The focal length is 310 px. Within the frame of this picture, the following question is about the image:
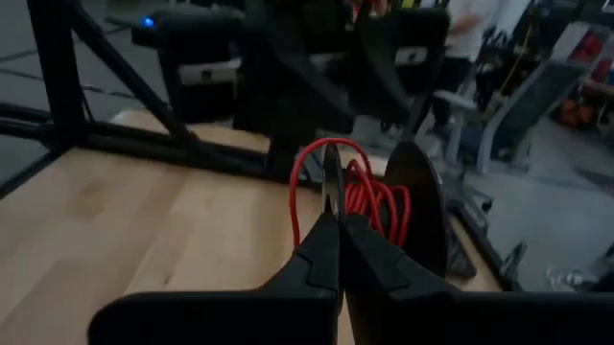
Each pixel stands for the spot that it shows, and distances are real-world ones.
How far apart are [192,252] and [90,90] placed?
2588 millimetres

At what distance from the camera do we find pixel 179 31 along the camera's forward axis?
16.4 centimetres

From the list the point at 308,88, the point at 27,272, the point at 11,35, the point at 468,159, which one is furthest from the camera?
the point at 11,35

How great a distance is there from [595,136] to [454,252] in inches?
257.02

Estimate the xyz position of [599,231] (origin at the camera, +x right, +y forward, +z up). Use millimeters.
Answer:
(2294, 2455, -456)

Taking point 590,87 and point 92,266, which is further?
point 590,87

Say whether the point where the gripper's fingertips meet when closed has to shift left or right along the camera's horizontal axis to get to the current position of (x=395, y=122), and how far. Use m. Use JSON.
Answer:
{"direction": "right", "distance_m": 0.033}

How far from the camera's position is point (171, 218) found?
444 mm

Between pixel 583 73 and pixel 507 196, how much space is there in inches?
49.62

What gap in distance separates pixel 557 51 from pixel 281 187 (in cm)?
438.7

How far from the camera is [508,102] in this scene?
1667mm

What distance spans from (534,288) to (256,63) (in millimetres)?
2125

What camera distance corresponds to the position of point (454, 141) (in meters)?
1.909

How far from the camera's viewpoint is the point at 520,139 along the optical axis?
5.873 ft

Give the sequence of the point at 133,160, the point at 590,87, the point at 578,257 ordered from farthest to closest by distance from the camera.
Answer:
1. the point at 590,87
2. the point at 578,257
3. the point at 133,160

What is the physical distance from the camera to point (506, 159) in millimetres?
1846

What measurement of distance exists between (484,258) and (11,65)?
3.270 metres

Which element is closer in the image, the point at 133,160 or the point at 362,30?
the point at 362,30

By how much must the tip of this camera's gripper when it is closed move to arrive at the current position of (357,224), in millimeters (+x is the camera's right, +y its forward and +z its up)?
(4, -14, 3)

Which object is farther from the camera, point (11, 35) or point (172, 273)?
point (11, 35)

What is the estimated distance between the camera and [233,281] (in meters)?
0.380

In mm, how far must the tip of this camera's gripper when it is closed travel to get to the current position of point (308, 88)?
78

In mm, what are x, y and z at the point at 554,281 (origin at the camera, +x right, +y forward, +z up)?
(1430, 1811, -630)

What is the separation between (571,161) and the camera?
381.7 centimetres

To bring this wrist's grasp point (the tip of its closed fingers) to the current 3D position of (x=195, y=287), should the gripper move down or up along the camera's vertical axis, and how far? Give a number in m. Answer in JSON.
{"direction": "down", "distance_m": 0.114}

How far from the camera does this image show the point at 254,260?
415 millimetres

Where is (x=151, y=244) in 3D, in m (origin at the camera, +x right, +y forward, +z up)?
(-0.203, 0.396, -0.090)
